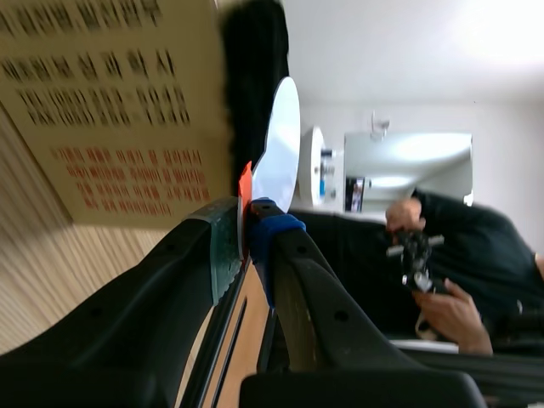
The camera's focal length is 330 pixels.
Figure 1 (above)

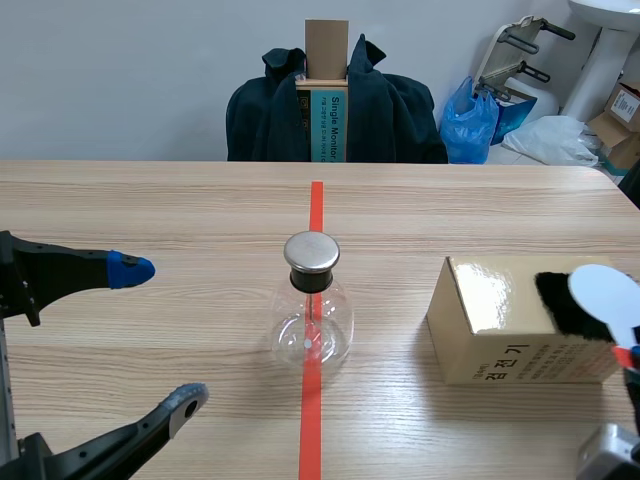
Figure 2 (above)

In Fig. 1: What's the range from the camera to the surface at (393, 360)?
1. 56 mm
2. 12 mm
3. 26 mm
1.
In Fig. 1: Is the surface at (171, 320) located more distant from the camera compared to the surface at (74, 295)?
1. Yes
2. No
2.
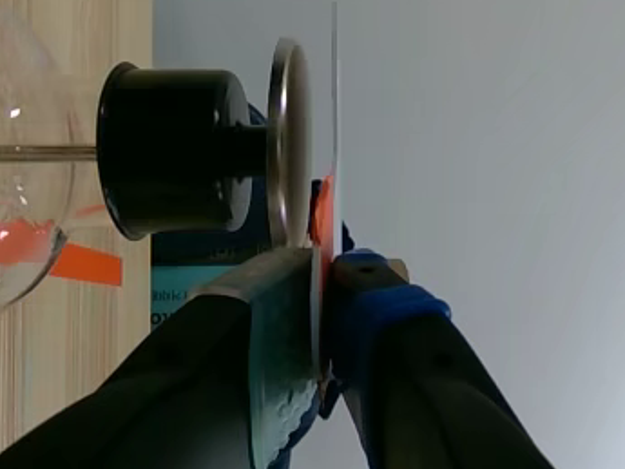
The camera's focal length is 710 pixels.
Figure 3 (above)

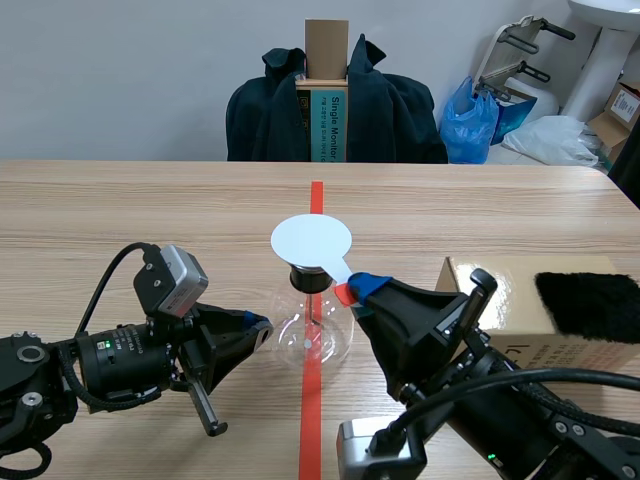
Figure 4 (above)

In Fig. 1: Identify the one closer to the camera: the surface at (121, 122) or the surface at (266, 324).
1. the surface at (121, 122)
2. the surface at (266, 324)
1.
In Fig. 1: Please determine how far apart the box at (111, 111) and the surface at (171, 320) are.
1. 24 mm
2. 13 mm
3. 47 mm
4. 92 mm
4.
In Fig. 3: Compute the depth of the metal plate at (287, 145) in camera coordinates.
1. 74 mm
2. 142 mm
2.
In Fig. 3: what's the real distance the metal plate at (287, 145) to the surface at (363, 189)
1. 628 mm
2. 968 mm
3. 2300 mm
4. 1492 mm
2.
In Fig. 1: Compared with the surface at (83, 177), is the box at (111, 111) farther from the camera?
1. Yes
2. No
2.
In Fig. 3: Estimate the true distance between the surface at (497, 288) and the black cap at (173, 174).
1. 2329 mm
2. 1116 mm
2.
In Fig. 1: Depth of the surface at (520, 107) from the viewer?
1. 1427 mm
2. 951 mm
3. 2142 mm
3.
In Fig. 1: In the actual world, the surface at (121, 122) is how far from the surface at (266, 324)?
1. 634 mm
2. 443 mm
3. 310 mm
1.
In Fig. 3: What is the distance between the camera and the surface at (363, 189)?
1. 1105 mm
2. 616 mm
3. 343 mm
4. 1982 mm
1.
